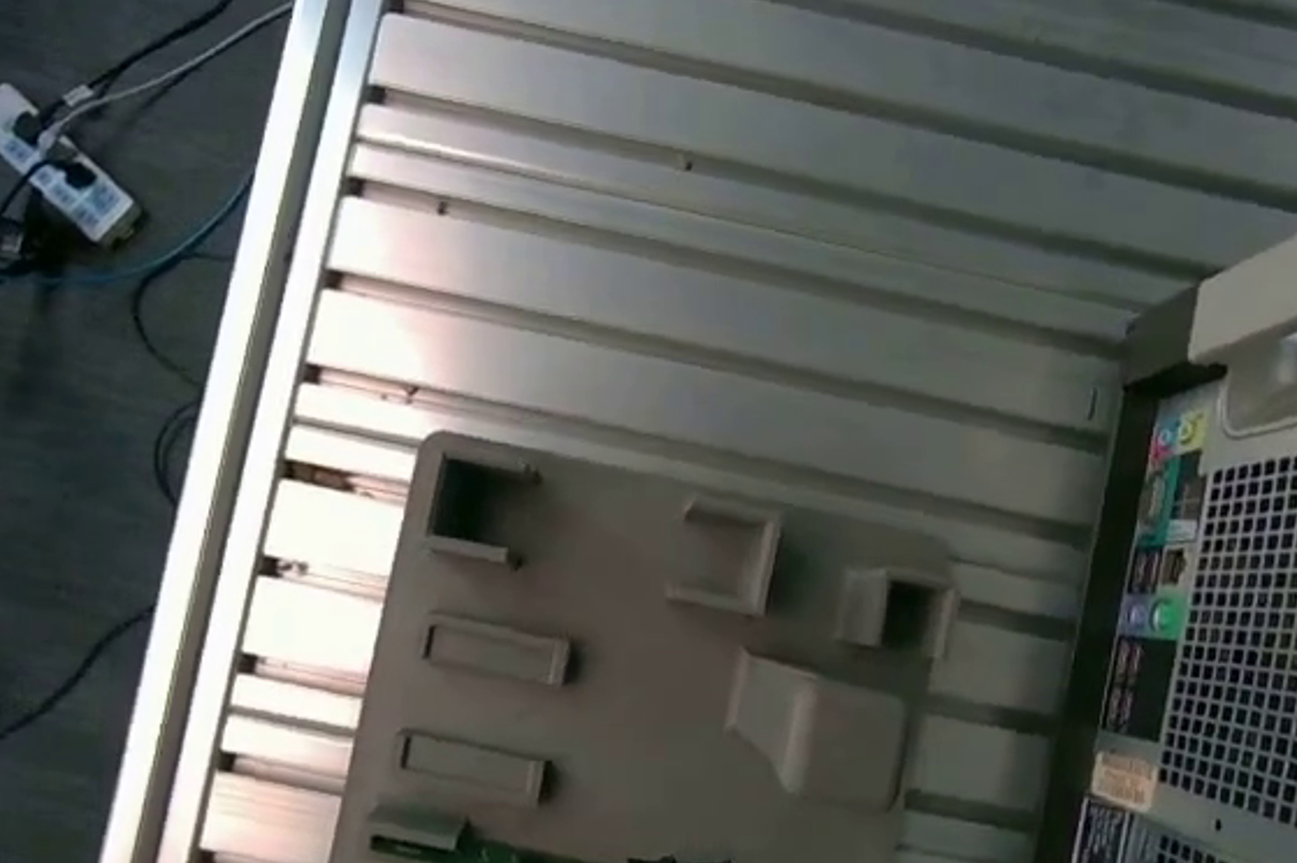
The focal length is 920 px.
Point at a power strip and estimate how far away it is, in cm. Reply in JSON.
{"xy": [103, 212], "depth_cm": 117.3}
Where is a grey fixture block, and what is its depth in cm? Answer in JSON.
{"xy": [639, 736], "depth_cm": 36.0}
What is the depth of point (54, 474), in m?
1.179
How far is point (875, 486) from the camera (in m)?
0.374
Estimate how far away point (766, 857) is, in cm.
36.1
